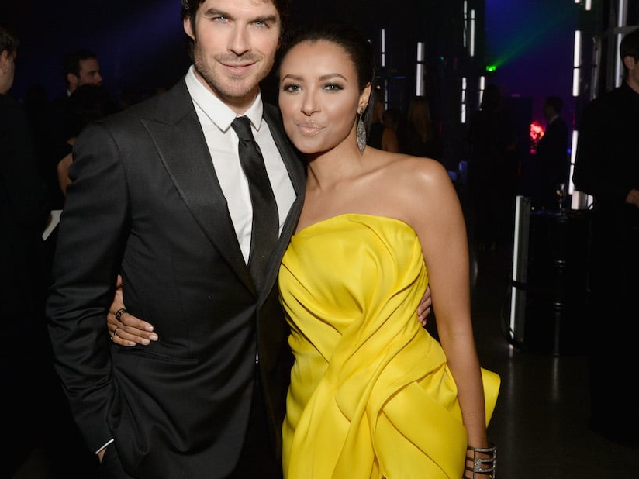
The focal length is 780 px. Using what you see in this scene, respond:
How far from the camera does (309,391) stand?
181 cm

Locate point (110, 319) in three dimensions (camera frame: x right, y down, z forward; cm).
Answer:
(-47, 18, 174)

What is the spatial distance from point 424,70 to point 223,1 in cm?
1373

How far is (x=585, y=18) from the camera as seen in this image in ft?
18.7

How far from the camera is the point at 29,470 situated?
342cm

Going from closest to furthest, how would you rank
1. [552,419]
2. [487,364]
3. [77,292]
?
[77,292]
[552,419]
[487,364]

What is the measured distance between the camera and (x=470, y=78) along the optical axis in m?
13.6

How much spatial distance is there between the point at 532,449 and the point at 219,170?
252cm

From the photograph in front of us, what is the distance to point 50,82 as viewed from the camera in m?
17.2

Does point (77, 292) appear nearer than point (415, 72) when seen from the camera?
Yes

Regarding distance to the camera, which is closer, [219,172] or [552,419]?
[219,172]

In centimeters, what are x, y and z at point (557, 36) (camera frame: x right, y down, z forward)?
(540, -463, 1764)

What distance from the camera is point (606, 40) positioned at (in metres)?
4.70

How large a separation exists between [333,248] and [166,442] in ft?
1.84

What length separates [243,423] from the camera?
5.77 feet

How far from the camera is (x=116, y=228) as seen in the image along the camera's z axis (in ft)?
5.23

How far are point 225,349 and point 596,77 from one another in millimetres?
3961

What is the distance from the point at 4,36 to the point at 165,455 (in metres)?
1.90

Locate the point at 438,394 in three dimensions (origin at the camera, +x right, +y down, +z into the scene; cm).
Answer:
(27, 35, 178)

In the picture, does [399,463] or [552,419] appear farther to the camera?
[552,419]

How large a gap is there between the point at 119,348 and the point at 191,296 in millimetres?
229

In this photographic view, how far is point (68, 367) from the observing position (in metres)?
1.65

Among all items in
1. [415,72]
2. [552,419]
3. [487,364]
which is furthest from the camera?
[415,72]
